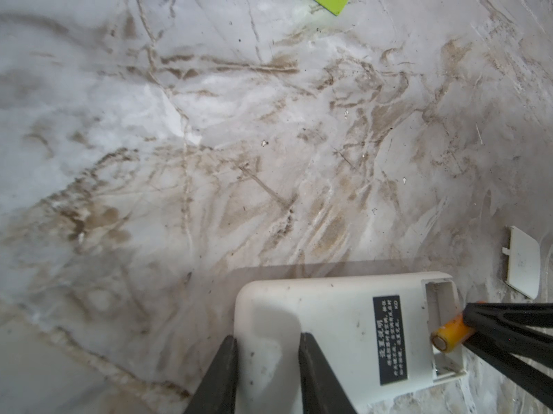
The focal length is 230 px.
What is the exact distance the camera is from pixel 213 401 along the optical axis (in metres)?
0.061

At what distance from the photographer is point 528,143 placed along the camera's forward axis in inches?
9.76

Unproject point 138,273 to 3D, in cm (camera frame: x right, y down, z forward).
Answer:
(-5.8, 2.6, 9.4)

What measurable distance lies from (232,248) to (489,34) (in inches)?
13.36

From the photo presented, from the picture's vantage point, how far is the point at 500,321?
116 mm

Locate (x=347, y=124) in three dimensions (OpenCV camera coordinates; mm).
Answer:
(46, -50, 157)

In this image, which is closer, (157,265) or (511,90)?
(157,265)

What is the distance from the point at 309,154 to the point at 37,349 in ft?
0.469

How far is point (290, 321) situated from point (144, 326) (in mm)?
60

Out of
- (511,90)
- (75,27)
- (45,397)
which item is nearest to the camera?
(45,397)

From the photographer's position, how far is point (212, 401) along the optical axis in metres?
0.060

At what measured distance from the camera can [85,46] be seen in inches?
4.09

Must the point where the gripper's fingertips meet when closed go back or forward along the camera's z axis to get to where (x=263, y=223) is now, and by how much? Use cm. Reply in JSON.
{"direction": "forward", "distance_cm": 2.8}

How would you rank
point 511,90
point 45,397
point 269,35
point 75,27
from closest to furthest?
point 45,397, point 75,27, point 269,35, point 511,90

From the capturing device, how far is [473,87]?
22.7cm

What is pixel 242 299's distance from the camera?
0.096m

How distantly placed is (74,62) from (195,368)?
13.4 cm

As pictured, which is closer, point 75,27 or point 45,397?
point 45,397

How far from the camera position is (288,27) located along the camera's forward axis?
15.3 cm

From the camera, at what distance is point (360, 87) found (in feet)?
0.552

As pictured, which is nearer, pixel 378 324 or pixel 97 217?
pixel 97 217

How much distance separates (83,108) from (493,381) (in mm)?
285

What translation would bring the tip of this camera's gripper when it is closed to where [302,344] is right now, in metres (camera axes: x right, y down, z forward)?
(0.014, -0.007, -0.007)

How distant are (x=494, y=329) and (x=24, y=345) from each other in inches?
7.69

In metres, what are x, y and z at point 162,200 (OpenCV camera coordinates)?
(-0.052, -0.002, 0.103)

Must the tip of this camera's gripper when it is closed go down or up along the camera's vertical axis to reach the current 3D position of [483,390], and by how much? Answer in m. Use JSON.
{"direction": "down", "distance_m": 0.060}

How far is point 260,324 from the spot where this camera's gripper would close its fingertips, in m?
0.011
